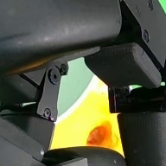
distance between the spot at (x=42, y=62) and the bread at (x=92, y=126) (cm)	24.1
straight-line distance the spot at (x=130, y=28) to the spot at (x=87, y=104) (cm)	20.5
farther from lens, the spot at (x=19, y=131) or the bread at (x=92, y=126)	bread at (x=92, y=126)
